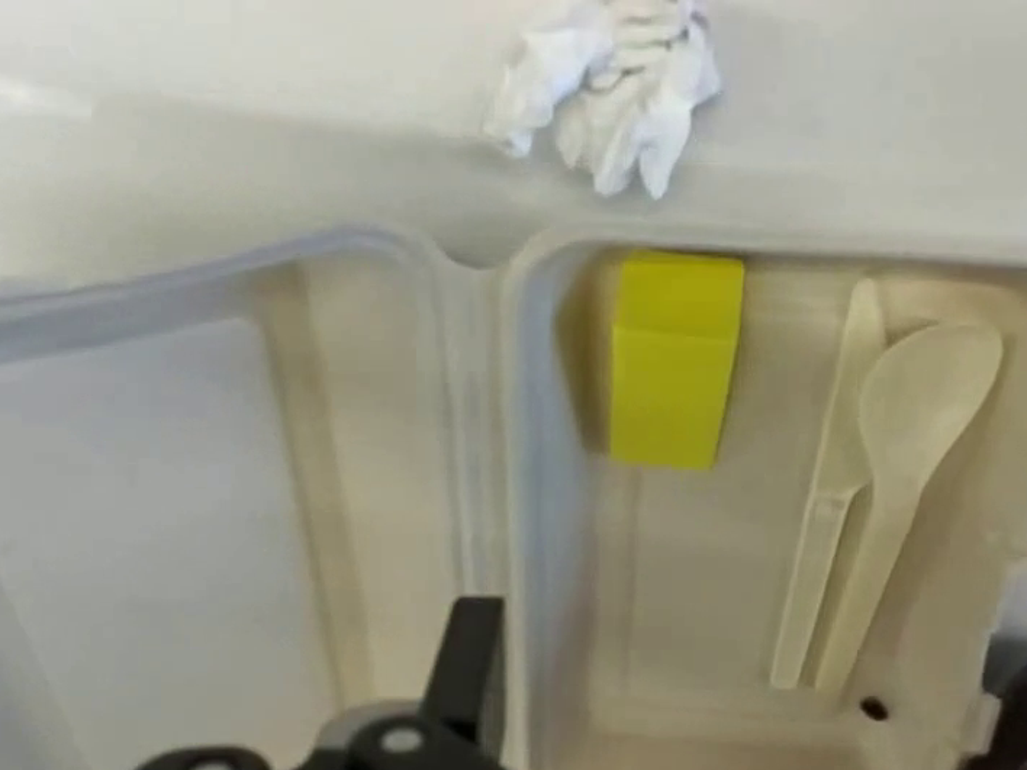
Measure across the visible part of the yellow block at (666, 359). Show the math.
Physical size ≈ 3.1 cm
Edge pixels: (609, 354), (734, 365)
Size in pixels = √((734 - 609)² + (365 - 354)²) = 125 px
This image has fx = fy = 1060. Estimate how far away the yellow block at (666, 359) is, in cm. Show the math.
Distance = focal length · physical size / size in pixels = 1060 · 3.1 / 125 = 26.3 cm
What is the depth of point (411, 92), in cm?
24.7
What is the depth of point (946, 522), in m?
0.301
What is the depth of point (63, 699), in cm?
27.7
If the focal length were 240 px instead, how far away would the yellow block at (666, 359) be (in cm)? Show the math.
Distance = focal length · physical size / size in pixels = 240 · 3.1 / 125 = 6.0 cm
